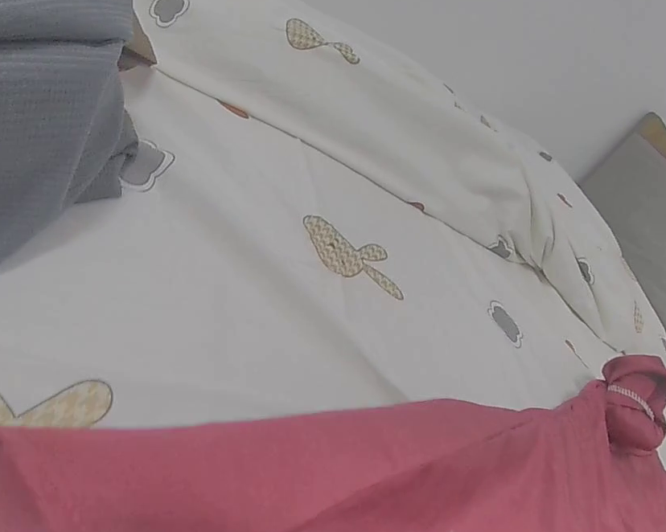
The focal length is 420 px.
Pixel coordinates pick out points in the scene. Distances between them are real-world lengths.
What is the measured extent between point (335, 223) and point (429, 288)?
0.296ft

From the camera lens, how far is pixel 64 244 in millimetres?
158

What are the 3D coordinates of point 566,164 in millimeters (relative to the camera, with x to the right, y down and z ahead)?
(717, -322, 1236)

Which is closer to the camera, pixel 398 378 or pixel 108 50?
pixel 108 50

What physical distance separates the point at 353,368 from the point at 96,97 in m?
0.170

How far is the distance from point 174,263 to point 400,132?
32.5 centimetres

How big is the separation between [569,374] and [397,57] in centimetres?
60.9

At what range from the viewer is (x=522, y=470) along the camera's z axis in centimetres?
19.9

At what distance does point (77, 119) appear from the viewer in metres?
0.134

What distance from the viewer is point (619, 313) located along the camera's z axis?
549 mm

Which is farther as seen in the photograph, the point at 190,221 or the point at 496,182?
the point at 496,182

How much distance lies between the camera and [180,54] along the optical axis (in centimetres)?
37.9

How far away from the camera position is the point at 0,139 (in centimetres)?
10.5

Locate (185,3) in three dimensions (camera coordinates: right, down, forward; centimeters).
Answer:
(-14.0, -28.1, 39.0)

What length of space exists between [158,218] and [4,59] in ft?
0.381

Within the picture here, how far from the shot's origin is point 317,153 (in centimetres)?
39.9

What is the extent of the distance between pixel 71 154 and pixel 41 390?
90mm

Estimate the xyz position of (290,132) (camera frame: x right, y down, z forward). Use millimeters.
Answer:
(-37, -128, 397)

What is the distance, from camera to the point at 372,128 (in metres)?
0.430

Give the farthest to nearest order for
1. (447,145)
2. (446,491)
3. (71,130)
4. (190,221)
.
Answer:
(447,145) → (190,221) → (446,491) → (71,130)

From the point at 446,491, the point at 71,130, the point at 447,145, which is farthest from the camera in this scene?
the point at 447,145

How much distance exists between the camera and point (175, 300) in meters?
0.173
